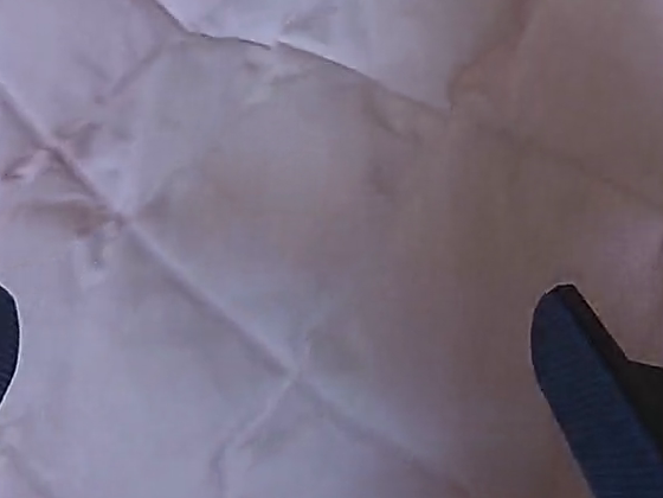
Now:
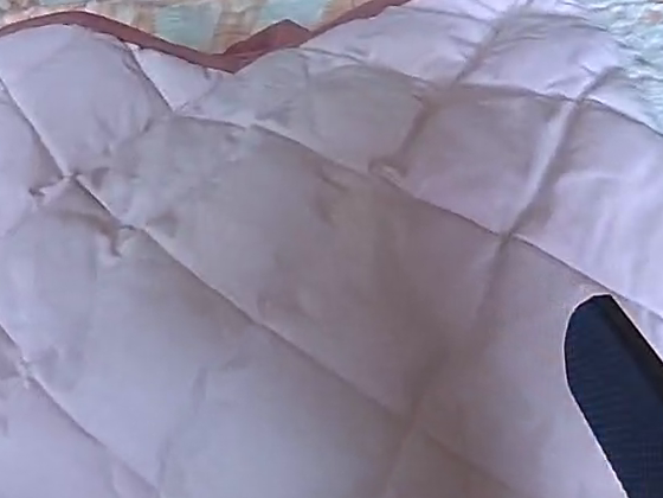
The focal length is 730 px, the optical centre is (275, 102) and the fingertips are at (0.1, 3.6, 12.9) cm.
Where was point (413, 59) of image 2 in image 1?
out of view
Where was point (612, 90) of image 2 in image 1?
out of view
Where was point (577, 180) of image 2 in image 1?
out of view
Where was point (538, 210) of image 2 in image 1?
out of view
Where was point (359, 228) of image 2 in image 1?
[439, 202]
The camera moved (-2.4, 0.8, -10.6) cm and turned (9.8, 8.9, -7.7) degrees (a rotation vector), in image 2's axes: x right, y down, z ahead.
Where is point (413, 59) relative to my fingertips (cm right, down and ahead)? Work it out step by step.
Match in image 1: out of view, so can't triangulate
Estimated depth ≈ 35.2 cm
Right of the camera = (x − centre x) × depth / focal length = (413 − 275) × 35.2 / 730 = 6.7 cm
Down from the camera = (y − centre y) × depth / focal length = (59 − 102) × 35.2 / 730 = -2.1 cm
From the fingertips = (right, down, depth) − fingertips = (6.7, -2.1, 35.2) − (0.1, 3.6, 12.9) = (6.6, -5.7, 22.3) cm
Is that point where the fingertips would close? no
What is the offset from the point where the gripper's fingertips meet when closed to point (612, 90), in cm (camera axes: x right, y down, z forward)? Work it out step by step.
Match in image 1: out of view, so can't triangulate
Estimated depth ≈ 28.4 cm
Right of the camera ≈ 14.2 cm
Down from the camera ≈ -0.5 cm
From the fingertips = (right, down, depth) − fingertips = (14.2, -0.5, 28.4) − (0.1, 3.6, 12.9) = (14.1, -4.1, 15.5) cm
Is that point where the fingertips would close? no
